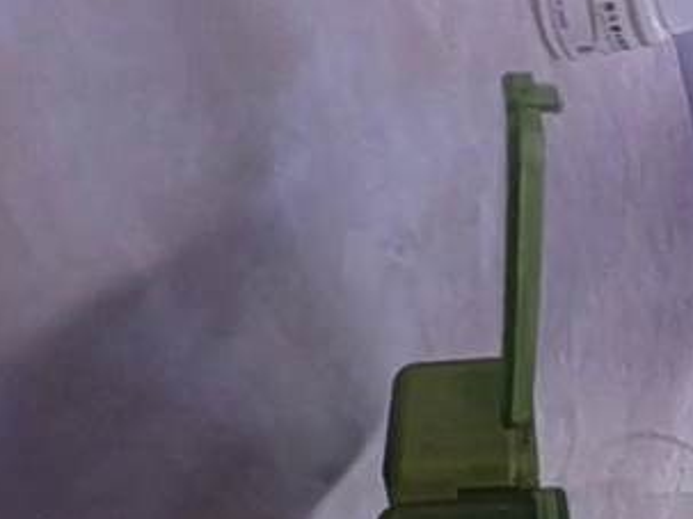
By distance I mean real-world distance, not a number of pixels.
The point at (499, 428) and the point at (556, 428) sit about 0.15 meters from each other.
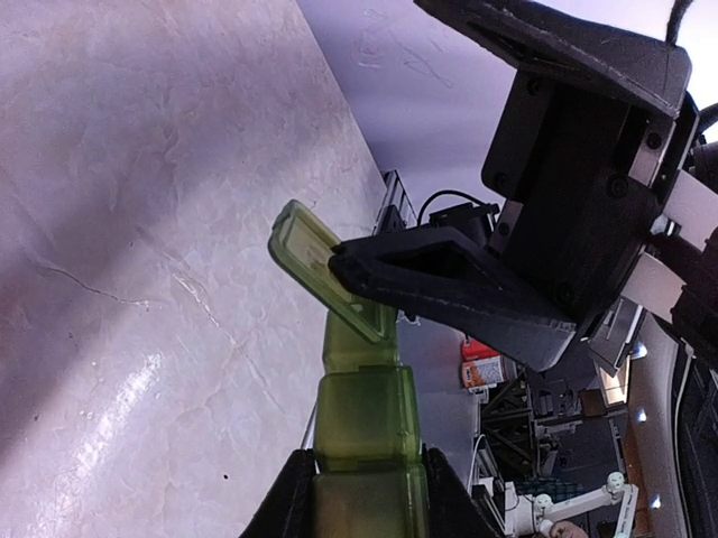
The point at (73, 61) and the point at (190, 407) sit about 0.20 meters from each other.
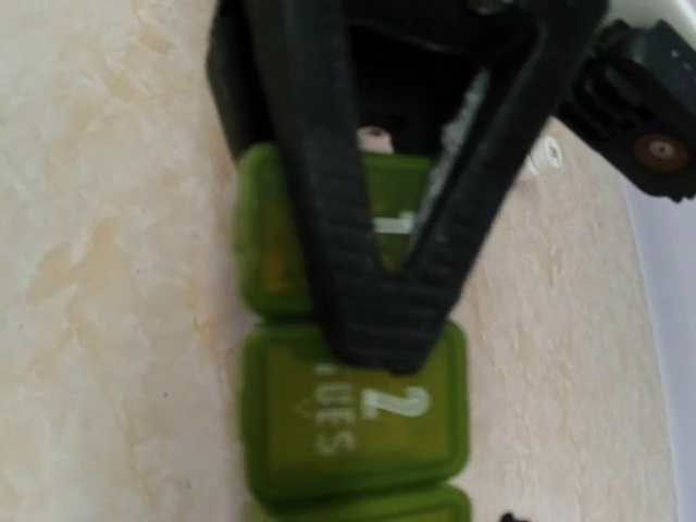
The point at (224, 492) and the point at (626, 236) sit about 0.54 meters from each other.
